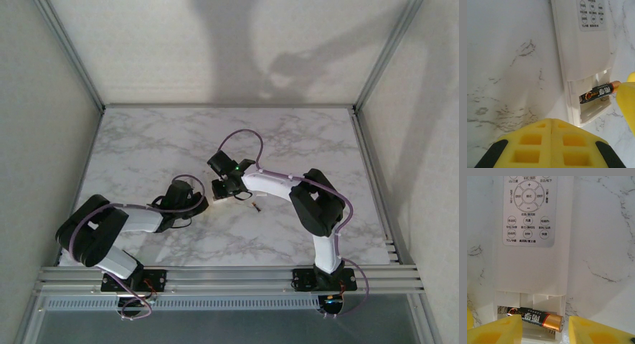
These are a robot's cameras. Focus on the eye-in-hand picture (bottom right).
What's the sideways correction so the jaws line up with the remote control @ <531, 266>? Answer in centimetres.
1.0 cm to the left
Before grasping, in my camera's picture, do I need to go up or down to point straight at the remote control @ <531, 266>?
up
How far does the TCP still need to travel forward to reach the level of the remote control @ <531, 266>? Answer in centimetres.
2.3 cm
